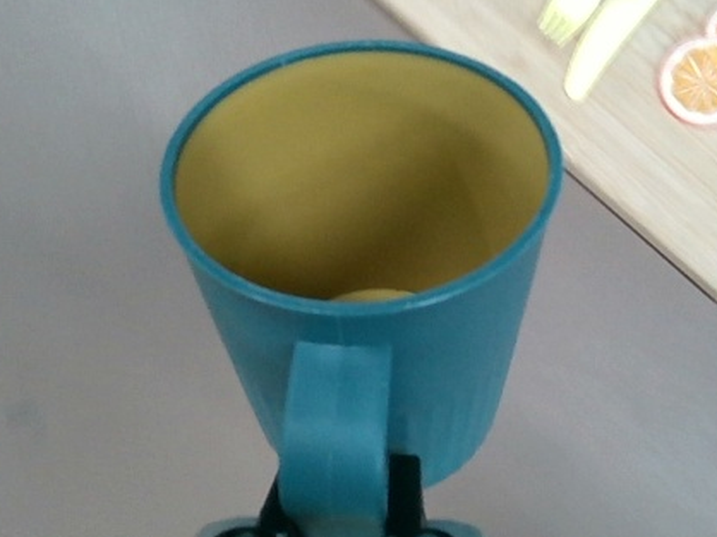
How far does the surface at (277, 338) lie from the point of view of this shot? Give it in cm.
12.8 cm.
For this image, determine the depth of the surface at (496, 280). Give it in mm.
126 mm.
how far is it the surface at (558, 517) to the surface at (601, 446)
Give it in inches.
2.1 in.
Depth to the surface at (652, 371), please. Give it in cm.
42.3 cm.
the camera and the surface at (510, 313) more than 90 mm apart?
Yep.
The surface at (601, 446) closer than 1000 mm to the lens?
Yep.
